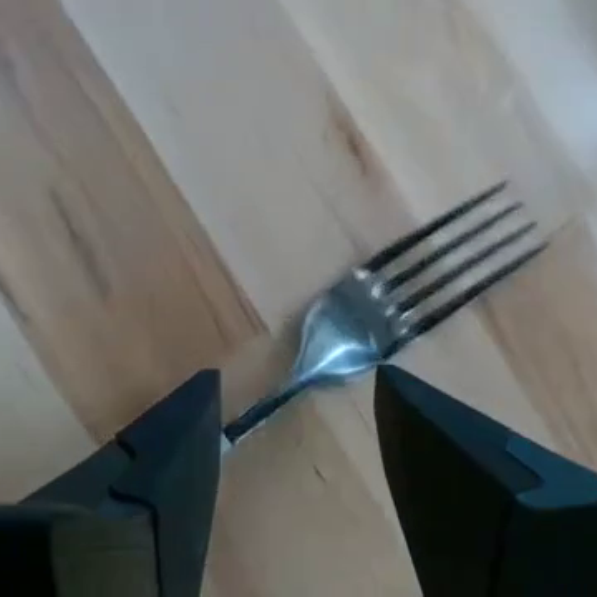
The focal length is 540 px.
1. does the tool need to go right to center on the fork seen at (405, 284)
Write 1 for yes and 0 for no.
1
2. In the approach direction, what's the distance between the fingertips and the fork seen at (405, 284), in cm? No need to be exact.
Around 2 cm forward.
